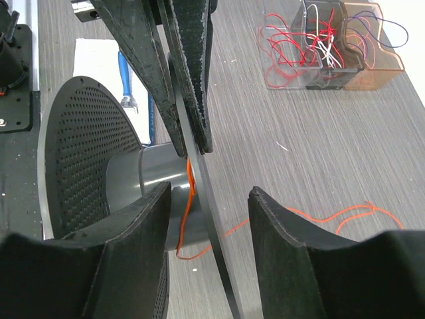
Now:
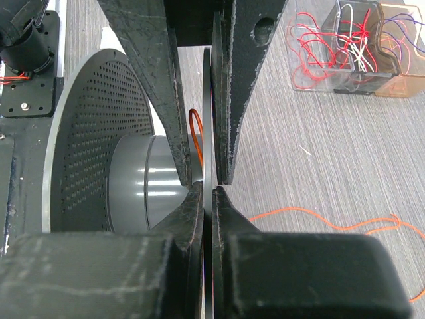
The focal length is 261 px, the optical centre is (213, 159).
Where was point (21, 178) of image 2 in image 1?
[3, 194]
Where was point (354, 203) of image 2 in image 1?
[331, 193]
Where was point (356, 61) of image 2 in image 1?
[324, 58]
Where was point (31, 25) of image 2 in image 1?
[2, 40]
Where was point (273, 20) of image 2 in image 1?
moved
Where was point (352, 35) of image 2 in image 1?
[320, 33]
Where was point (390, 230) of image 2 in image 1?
[365, 217]
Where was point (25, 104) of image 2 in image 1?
[2, 120]
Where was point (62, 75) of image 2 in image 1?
[38, 88]
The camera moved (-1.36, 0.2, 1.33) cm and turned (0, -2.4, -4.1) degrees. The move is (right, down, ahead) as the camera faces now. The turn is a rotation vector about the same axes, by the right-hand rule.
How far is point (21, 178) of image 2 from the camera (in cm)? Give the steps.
Same point in image 1: (3, 194)
Lens distortion: small
Corrected for the turn = (3, 194) rotated by (0, 2.4, 4.1) degrees = (19, 179)
Disparity in x = 19 − 21 = -2 px, too small to triangulate
Depth by eye ≈ 35.4 cm
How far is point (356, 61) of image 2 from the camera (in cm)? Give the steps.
Same point in image 1: (324, 58)
Lens distortion: small
Corrected for the turn = (324, 58) rotated by (0, 2.4, 4.1) degrees = (344, 65)
Disparity in x = 344 − 356 = -12 px
Pixels from centre = 344 − 213 = 131 px
Depth = (focal length × move right − pixels from centre × move ahead) ÷ disparity = (261 × (-1.36) − 131 × 1.33) ÷ (-12) = (-354.96 − 174.23) ÷ (-12) = -529.19 ÷ (-12) = 44.1 cm
